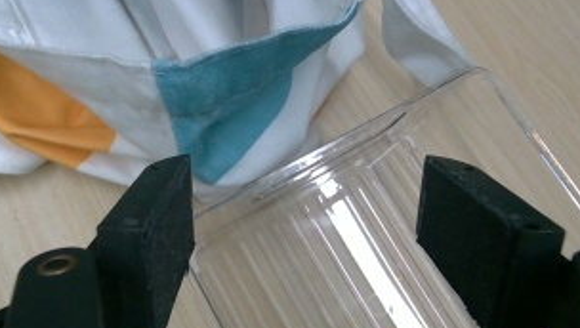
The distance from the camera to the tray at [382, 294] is 22.8 cm.
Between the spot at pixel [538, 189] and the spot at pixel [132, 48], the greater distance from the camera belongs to the spot at pixel [538, 189].
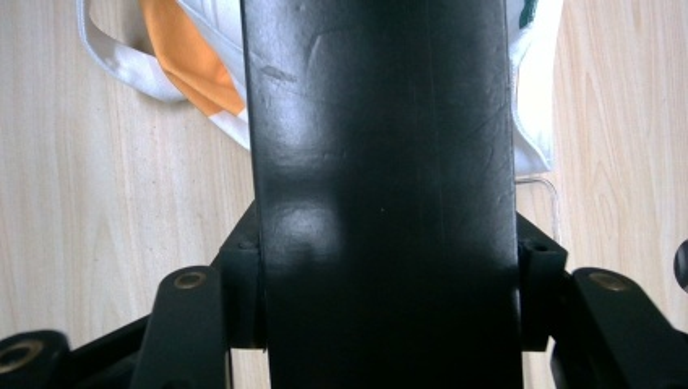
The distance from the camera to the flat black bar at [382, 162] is 6.8 cm.
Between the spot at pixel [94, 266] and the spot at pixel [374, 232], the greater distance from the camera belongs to the spot at pixel [94, 266].
